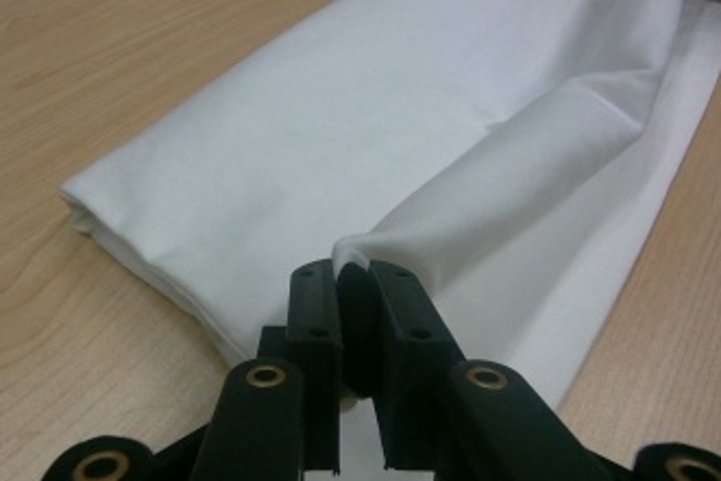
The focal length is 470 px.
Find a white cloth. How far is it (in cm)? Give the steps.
Location: (443, 136)
Endpoints: (136, 138), (659, 206)
Apparent span = √((659 - 136)² + (206 - 138)²) = 527 px
Real span ≈ 22.2 cm
Depth = focal length · real span / apparent span = 470 · 22.2 / 527 = 19.8 cm
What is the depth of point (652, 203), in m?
0.195
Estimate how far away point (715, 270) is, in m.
0.177
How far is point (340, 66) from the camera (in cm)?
22.9
